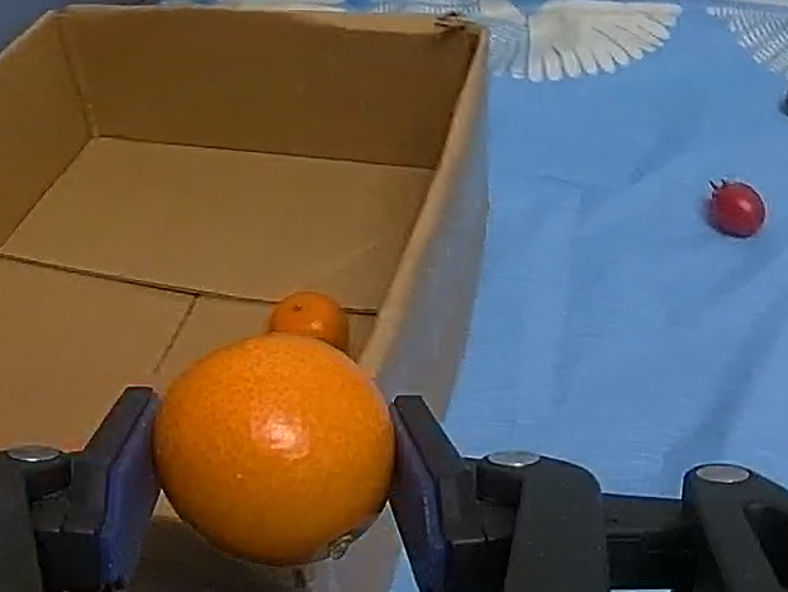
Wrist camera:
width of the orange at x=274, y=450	3.2 cm
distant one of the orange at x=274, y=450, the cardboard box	the cardboard box
